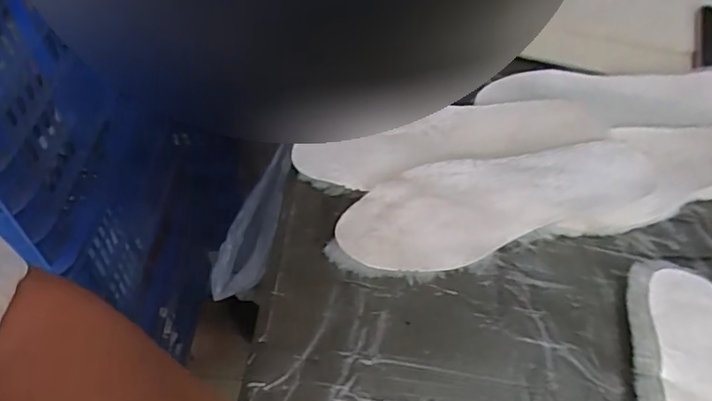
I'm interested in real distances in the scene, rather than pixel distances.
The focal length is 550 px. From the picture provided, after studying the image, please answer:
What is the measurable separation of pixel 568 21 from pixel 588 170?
0.309 meters

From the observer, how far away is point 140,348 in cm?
28.6

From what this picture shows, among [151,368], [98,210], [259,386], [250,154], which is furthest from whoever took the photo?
[250,154]

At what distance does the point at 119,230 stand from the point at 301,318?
18.15 inches

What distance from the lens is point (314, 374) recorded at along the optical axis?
380mm

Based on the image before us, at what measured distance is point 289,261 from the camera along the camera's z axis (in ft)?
1.418

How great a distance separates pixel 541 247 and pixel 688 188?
0.151 m

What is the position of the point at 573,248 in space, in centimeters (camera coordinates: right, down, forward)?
(18.3, 4.0, 46.3)

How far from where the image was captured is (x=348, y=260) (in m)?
0.425

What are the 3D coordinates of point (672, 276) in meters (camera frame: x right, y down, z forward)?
(0.250, 0.060, 0.436)

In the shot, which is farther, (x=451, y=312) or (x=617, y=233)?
(x=617, y=233)

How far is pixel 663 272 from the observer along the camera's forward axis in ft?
1.435

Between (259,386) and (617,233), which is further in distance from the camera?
(617,233)

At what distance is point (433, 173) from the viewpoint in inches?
18.64

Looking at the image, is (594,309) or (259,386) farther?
(594,309)

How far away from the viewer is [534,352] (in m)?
0.407

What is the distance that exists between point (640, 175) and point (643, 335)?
14.2cm

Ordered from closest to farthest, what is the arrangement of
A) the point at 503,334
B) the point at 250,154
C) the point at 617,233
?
the point at 503,334 < the point at 617,233 < the point at 250,154

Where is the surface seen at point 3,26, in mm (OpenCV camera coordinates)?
(-326, -161, 511)

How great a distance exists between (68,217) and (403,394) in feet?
1.611

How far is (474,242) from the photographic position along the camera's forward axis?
0.440 metres

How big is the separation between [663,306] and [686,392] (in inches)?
2.55

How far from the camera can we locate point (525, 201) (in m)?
0.464
